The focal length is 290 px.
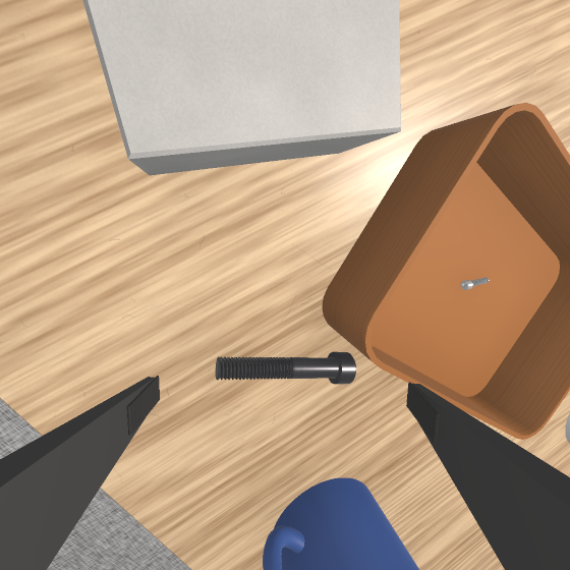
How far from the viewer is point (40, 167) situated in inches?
4.41

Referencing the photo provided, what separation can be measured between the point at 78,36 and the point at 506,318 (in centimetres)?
29.4

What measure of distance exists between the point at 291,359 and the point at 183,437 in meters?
0.08

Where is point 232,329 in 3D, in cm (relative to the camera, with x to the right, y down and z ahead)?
(-2.8, 2.4, 15.4)

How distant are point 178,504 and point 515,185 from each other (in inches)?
11.00

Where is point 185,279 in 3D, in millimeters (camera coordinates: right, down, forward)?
(-49, -3, 140)

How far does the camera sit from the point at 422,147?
0.502 ft

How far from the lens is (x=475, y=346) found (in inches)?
8.45

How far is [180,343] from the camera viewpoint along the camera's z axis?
0.15 metres

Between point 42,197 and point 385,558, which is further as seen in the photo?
point 385,558

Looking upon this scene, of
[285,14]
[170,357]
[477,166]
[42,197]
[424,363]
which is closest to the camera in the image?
[285,14]

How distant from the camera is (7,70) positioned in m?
0.10

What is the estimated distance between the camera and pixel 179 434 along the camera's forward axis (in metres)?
0.16

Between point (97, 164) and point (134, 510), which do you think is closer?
point (97, 164)

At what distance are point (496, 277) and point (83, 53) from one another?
0.847ft

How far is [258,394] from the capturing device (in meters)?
0.17

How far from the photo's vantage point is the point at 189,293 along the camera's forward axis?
142mm
